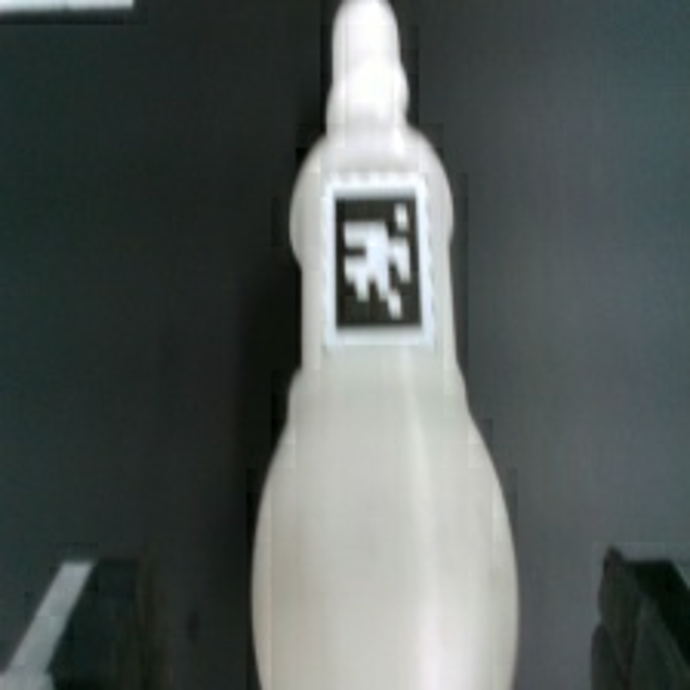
Q: Distance of the spot at x=552, y=556 from the lens? Tell me briefly.
A: Around 14.9 cm.
Q: The spot at x=69, y=186 — depth? Tell me briefly.
A: Estimated at 15.5 cm.
Q: Work out how far the spot at x=183, y=90 is from the camera's viewpoint. Tell me briefly.
A: The depth is 16.2 cm.
Q: How far away from the viewer does the spot at x=506, y=451 sit? Tell me briefly.
A: It's roughly 15.3 cm from the lens.
Q: Tell me the distance from the viewpoint to the spot at x=648, y=491. Tell me briefly.
A: The depth is 15.5 cm.
Q: Could you estimate how far the spot at x=596, y=371 is from the camera? Tell me briefly.
A: It's 15.9 cm away.
